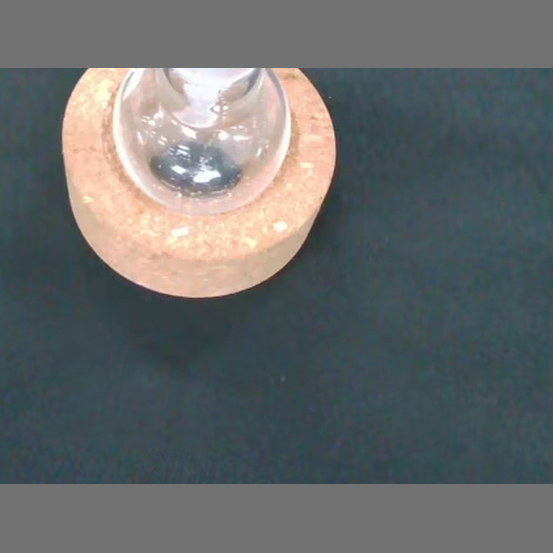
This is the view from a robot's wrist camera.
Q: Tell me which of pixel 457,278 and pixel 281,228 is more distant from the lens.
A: pixel 457,278
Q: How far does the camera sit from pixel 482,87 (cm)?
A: ~29.0 centimeters
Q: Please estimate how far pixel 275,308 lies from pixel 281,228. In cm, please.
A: ~3.1 centimeters
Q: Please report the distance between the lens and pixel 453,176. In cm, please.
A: ~27.3 centimeters
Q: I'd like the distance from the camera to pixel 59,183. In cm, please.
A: ~24.6 centimeters
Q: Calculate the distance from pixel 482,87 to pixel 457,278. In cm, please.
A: ~7.7 centimeters
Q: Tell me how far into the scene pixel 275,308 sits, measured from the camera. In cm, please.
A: ~24.2 centimeters
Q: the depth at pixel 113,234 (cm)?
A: ~21.5 centimeters
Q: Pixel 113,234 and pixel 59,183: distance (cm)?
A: ~4.3 centimeters
